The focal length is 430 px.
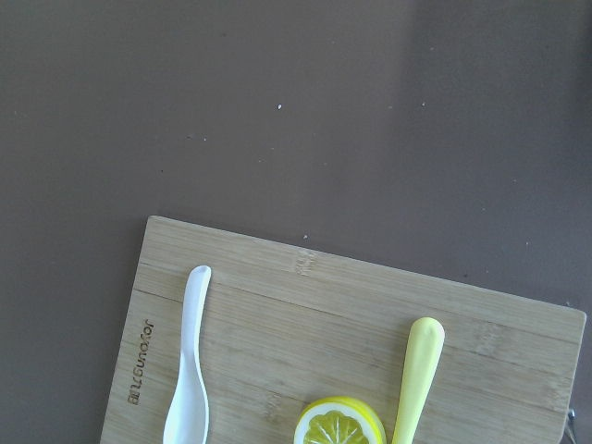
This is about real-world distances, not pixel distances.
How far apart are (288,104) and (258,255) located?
0.416 feet

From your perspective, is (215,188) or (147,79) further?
(147,79)

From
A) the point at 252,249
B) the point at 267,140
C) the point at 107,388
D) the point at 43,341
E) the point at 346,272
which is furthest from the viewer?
the point at 43,341

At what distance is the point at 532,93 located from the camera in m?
0.30

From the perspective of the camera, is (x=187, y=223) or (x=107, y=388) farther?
(x=107, y=388)

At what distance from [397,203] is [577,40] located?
6.50 inches

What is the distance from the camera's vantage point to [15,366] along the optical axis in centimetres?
41.1

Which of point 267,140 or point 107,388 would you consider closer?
point 267,140

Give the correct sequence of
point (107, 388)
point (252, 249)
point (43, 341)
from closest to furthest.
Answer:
point (252, 249) < point (107, 388) < point (43, 341)

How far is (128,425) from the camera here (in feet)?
1.15

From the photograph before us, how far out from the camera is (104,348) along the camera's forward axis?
1.260ft

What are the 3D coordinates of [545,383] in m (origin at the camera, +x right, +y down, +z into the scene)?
(0.156, 0.103, 0.269)

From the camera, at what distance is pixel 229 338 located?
0.33 meters

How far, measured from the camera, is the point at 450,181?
12.23 inches

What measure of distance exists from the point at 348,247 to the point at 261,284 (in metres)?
0.07

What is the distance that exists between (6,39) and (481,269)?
0.51 m

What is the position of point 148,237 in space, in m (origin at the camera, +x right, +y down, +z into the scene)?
(-0.125, 0.014, 0.360)

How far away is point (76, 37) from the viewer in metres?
0.42

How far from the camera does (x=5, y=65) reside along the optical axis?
1.460 feet

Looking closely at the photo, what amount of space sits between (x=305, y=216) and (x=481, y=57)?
6.87 inches

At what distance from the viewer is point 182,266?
348mm

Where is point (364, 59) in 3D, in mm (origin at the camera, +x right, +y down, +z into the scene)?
(53, -126, 336)

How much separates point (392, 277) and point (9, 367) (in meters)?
0.38
